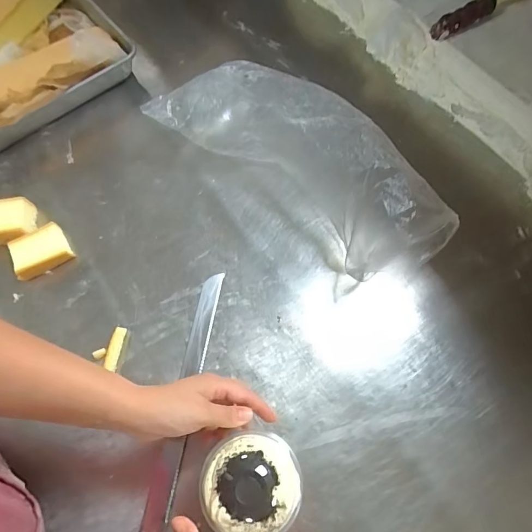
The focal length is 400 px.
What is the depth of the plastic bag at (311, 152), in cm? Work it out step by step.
Edges: (215, 68), (420, 265)
Real size: about 37.7 cm
Size in pixels = sqrt((420 - 215)^2 + (265 - 68)^2) = 284 px
Depth = focal length * real size / size in pixels = 400 * 37.7 / 284 = 53.1 cm
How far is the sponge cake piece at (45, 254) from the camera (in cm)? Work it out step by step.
Edges: (13, 268), (68, 241)
Real size: about 8.5 cm
Size in pixels = sqrt((68 - 13)^2 + (268 - 241)^2) = 61 px
Depth = focal length * real size / size in pixels = 400 * 8.5 / 61 = 55.7 cm
